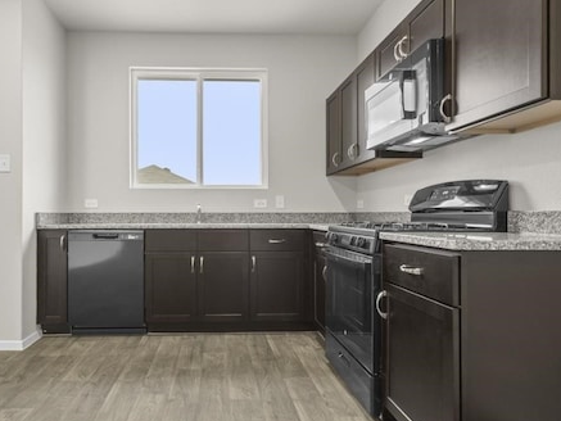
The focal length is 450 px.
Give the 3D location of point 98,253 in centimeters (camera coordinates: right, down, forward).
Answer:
(-152, 36, 361)

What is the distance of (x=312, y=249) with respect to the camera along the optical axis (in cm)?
385

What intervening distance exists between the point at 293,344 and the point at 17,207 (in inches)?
92.4

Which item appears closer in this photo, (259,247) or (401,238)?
(401,238)

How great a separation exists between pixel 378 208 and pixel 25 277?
9.68 ft

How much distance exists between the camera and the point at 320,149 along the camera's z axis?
15.0 feet

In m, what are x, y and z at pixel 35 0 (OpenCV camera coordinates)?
(-1.97, -1.69, 3.43)

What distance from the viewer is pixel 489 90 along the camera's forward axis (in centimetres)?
187

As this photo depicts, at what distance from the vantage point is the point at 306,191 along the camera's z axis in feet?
14.9

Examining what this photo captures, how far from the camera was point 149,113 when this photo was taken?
441 centimetres

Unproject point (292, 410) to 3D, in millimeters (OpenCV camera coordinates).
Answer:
(52, 1011, 2307)

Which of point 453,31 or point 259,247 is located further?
point 259,247

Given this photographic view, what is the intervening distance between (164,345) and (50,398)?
1133 mm

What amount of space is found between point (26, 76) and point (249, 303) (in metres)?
2.53

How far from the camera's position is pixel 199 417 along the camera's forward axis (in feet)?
7.11

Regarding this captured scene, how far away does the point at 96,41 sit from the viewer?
423cm

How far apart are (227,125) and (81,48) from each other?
63.4 inches

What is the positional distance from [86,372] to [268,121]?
9.31ft

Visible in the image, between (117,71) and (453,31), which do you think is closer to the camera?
(453,31)

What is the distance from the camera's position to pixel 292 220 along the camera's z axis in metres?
4.50

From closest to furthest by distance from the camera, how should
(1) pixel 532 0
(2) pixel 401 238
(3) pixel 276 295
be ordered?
1. (1) pixel 532 0
2. (2) pixel 401 238
3. (3) pixel 276 295

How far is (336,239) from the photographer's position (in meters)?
2.81

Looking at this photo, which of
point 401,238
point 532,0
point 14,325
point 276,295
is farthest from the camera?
point 276,295
